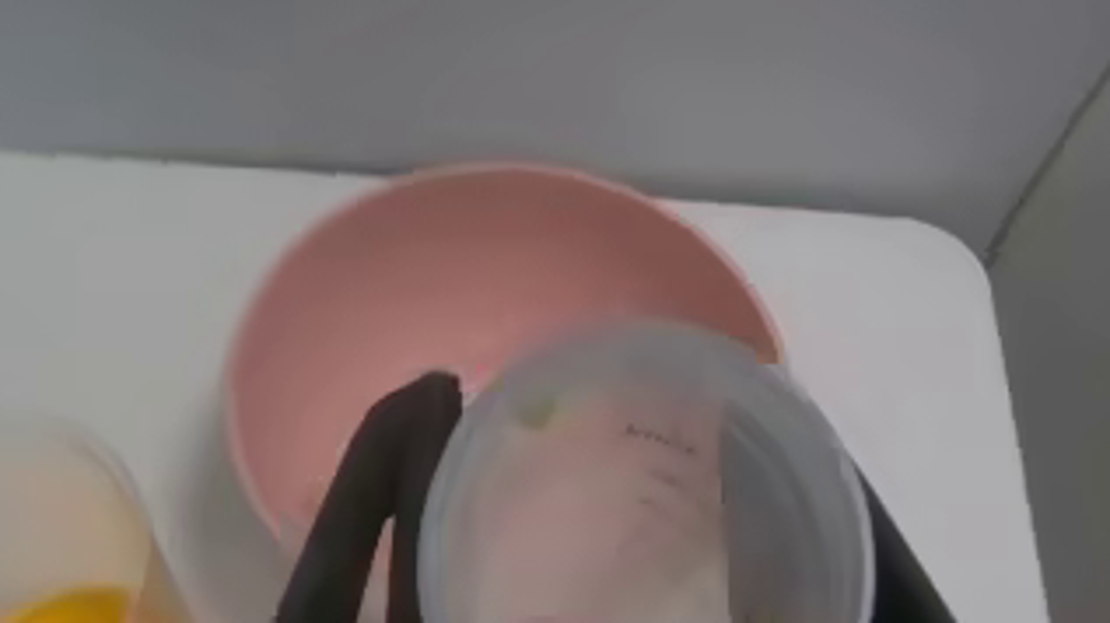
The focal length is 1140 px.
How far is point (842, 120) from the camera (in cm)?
39.6
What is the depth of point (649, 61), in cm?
37.6
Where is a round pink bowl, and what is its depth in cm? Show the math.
Pixel: (484, 257)
Edge pixels: (229, 406), (690, 229)
Size in pixels = sqrt((690 - 229)^2 + (406 - 229)^2) = 494 px
Actual size: about 13.9 cm
Depth = focal length * actual size / size in pixels = 1140 * 13.9 / 494 = 32.1 cm
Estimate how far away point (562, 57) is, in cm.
37.6
